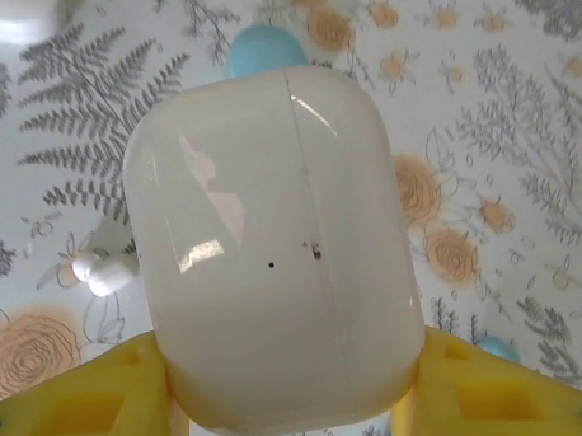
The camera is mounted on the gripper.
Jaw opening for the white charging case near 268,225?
About 1.7 inches.
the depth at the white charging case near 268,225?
About 2.9 inches.
